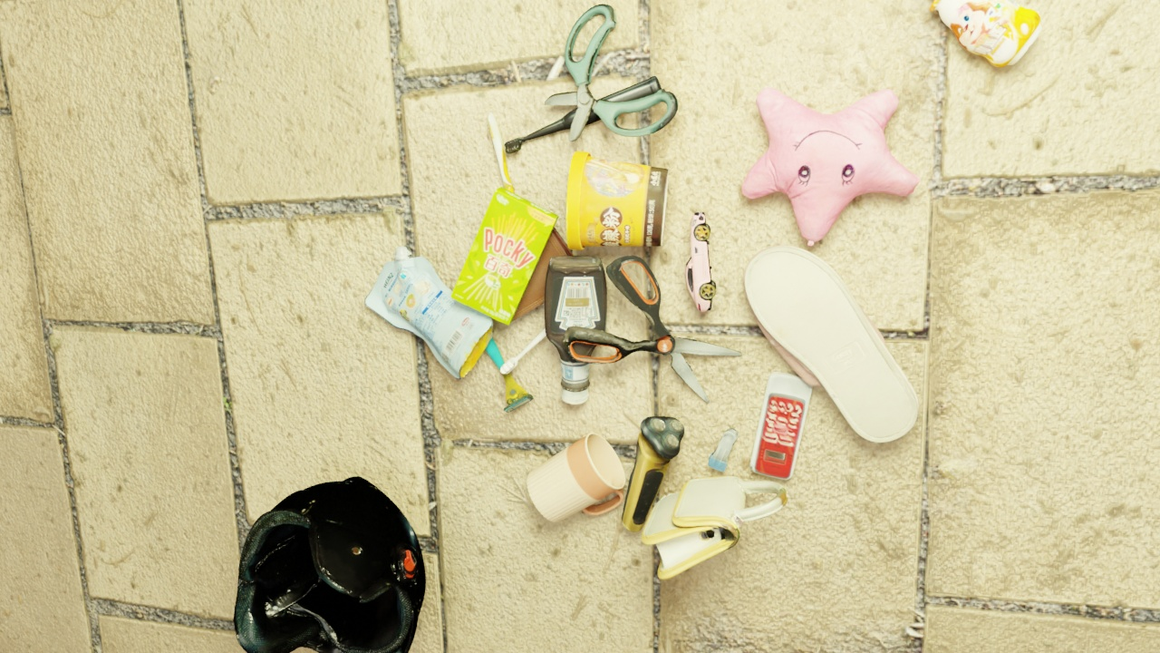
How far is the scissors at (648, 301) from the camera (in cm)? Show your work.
Edge pixels: (608, 264), (737, 356)
Physical size across the line of sight ≈ 19.7 cm
Size in pixels = √((737 − 608)² + (356 − 264)²) = 158 px
Focal length ≈ 830 px
Distance = focal length × physical size ÷ size in pixels = 830 × 19.7 ÷ 158 = 103.5 cm
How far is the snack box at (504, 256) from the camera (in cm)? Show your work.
Edge pixels: (528, 200), (478, 311)
Physical size across the line of sight ≈ 15.4 cm
Size in pixels = √((528 − 478)² + (311 − 200)²) = 122 px
Distance = focal length × physical size ÷ size in pixels = 830 × 15.4 ÷ 122 = 104.8 cm
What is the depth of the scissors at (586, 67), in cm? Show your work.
Edge pixels: (576, 20), (655, 132)
Physical size across the line of sight ≈ 16.4 cm
Size in pixels = √((655 − 576)² + (132 − 20)²) = 137 px
Distance = focal length × physical size ÷ size in pixels = 830 × 16.4 ÷ 137 = 99.4 cm
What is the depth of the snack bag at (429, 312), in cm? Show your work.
Edge pixels: (381, 269), (482, 351)
Physical size across the line of sight ≈ 17.6 cm
Size in pixels = √((482 − 381)² + (351 − 269)²) = 130 px
Distance = focal length × physical size ÷ size in pixels = 830 × 17.6 ÷ 130 = 112.4 cm
